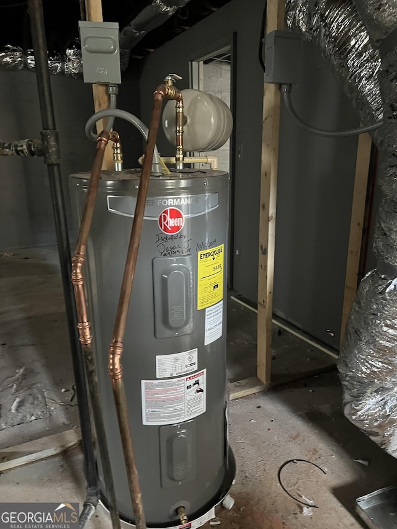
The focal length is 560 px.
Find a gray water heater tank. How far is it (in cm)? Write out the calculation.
Location: (164, 338)
Edge pixels: (154, 179), (178, 526)
Apparent size = √((178 − 154)² + (526 − 179)²) = 348 px
Actual size ≈ 118.3 cm
Depth = focal length × actual size / apparent size = 560 × 118.3 / 348 = 190.4 cm
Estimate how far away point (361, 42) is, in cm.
213.4
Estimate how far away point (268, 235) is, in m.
2.667
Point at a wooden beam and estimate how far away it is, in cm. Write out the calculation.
Location: (356, 227)
Edge pixels: (340, 344), (366, 134)
Apparent size = √((366 − 340)² + (344 − 134)²) = 212 px
Actual size ≈ 105.0 cm
Depth = focal length × actual size / apparent size = 560 × 105.0 / 212 = 277.4 cm
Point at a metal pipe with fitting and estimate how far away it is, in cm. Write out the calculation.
Location: (178, 120)
Edge pixels: (173, 73), (182, 168)
Apparent size = √((182 − 173)² + (168 − 73)²) = 95 px
Actual size ≈ 33.2 cm
Depth = focal length × actual size / apparent size = 560 × 33.2 / 95 = 195.7 cm
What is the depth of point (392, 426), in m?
2.103
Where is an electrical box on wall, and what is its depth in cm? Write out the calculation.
Location: (100, 52)
Edge pixels: (96, 22), (104, 83)
Apparent size = √((104 − 96)² + (83 − 22)²) = 62 px
Actual size ≈ 22.0 cm
Depth = focal length × actual size / apparent size = 560 × 22.0 / 62 = 198.7 cm
